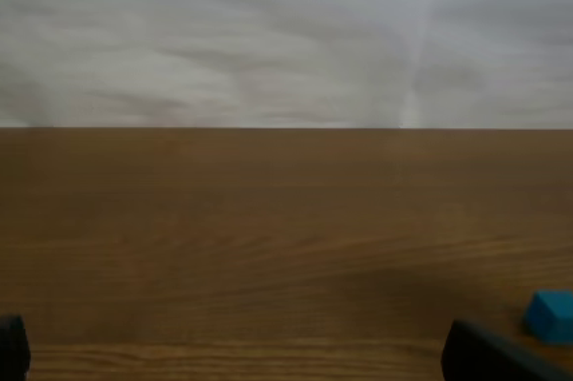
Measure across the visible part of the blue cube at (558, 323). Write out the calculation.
Physical size ≈ 3.6 cm
Opposite edges: (558, 292), (558, 344)
Size in pixels = 344 − 292 = 52 px
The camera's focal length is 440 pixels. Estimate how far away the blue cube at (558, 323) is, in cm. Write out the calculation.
Depth = focal length × physical size / size in pixels = 440 × 3.6 / 52 = 30.5 cm
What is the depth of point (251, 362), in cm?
29.4
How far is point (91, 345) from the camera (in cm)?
30.5
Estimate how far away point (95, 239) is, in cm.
40.8
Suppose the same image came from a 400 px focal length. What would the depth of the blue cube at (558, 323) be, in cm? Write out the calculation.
Depth = focal length × physical size / size in pixels = 400 × 3.6 / 52 = 27.7 cm
